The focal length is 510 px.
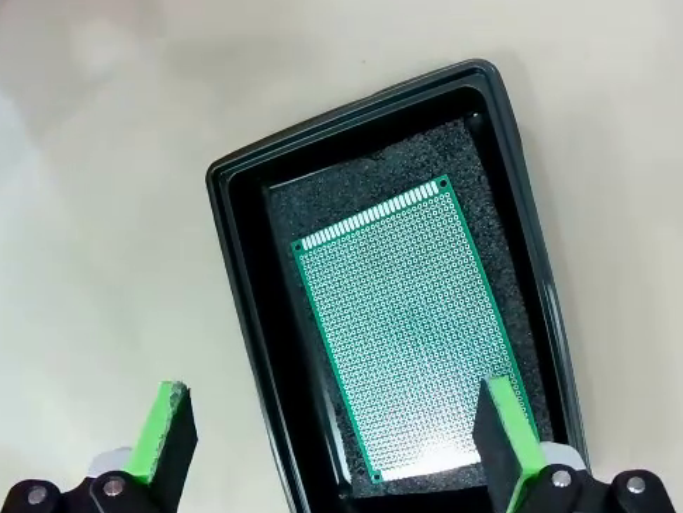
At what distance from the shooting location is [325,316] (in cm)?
22.9

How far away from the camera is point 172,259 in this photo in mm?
285

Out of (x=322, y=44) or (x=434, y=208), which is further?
(x=322, y=44)

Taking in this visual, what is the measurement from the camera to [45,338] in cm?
33.8

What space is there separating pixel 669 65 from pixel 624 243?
8.5cm

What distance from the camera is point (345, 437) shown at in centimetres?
22.9

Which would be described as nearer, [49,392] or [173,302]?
[173,302]

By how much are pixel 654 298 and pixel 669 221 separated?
34mm

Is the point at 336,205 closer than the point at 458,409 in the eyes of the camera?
No

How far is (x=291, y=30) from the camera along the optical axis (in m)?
0.251

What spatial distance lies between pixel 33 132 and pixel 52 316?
5.76 inches

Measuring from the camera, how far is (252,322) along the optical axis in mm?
230

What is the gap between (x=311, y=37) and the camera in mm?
248

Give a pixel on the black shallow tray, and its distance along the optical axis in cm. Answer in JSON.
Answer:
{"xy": [248, 311], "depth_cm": 23.0}

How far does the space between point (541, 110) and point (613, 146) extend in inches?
1.42

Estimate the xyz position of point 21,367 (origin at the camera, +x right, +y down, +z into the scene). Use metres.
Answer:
(-0.266, 0.094, 0.356)

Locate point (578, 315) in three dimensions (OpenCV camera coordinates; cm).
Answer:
(10.4, 2.6, 20.3)

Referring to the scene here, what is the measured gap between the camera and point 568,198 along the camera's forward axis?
0.204 m
